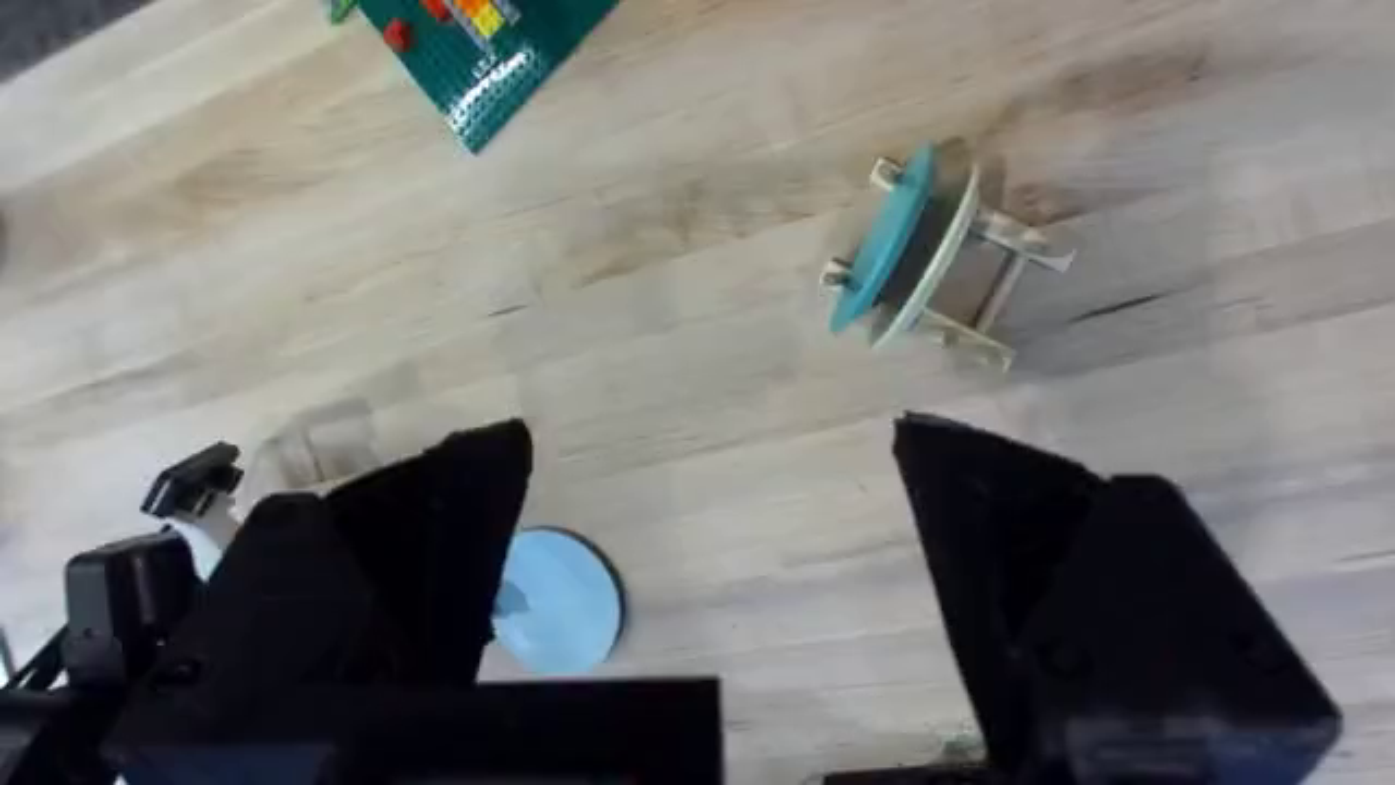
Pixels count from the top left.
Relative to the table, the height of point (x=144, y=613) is 168 millimetres.
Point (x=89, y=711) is 213 millimetres above the table.
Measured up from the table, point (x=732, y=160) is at 0 millimetres.
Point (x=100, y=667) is 191 millimetres above the table.
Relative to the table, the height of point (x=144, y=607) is 168 millimetres.
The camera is 518 millimetres above the table.
